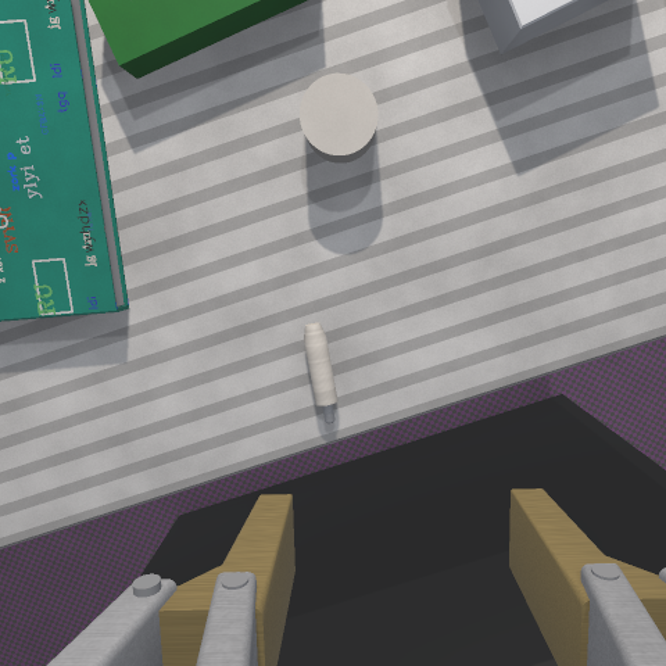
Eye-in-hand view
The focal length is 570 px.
In the left-right direction, how far is the plug from the fingers?
(A) left: 3 cm (B) right: 3 cm
A
how much distance between gripper fingers and the cylinder
(A) 10 cm (B) 19 cm
B
Pixel (246,110) is the target. How far do I shift sideways and vertically to align?
(A) left: 7 cm, then up: 14 cm (B) right: 7 cm, then up: 14 cm (C) left: 7 cm, then down: 14 cm (D) right: 7 cm, then down: 14 cm
A
Which direction, left or right, aligns the end effector with pixel (265,79)?
(A) left (B) right
A
How far must I translate sideways so my jaws align with pixel (28,39)?
(A) left: 16 cm (B) right: 16 cm
A
Up-down offset from the TCP line to the plug, per the wrist camera? Roughly is fine.
Up: 1 cm
